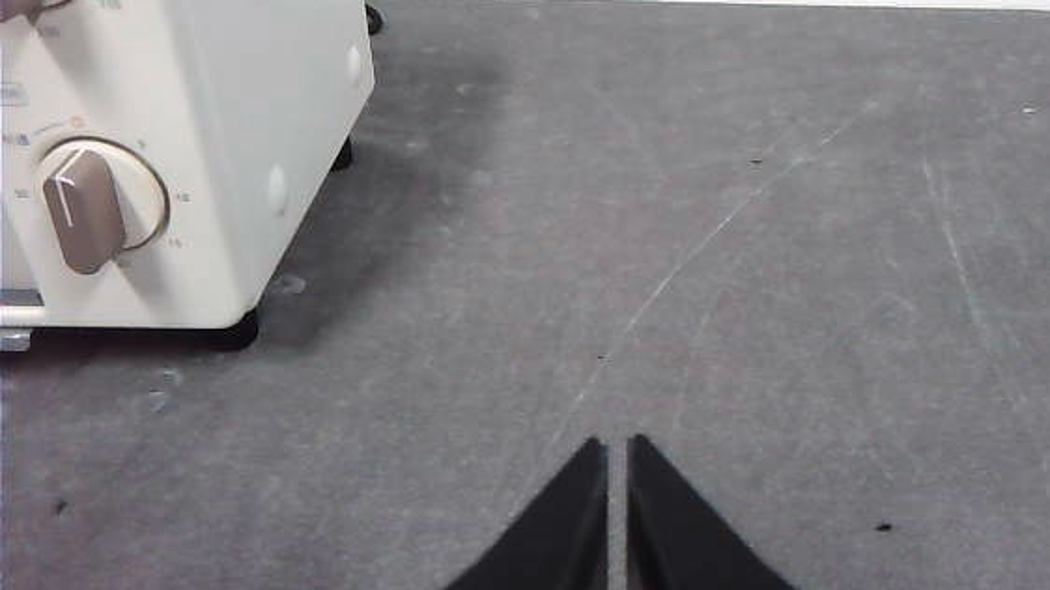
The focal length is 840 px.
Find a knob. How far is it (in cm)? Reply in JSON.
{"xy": [105, 198], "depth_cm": 24.3}
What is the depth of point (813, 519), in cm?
26.1
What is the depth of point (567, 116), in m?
0.501
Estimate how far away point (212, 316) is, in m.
0.277
